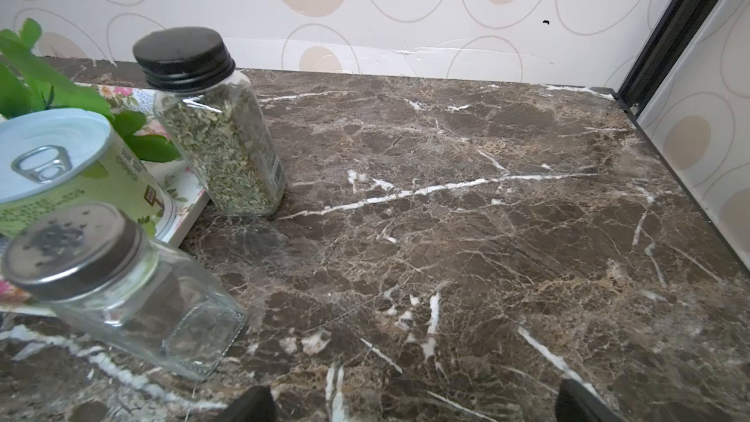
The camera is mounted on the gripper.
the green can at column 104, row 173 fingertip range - 0.20 m
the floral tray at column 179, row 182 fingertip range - 0.25 m
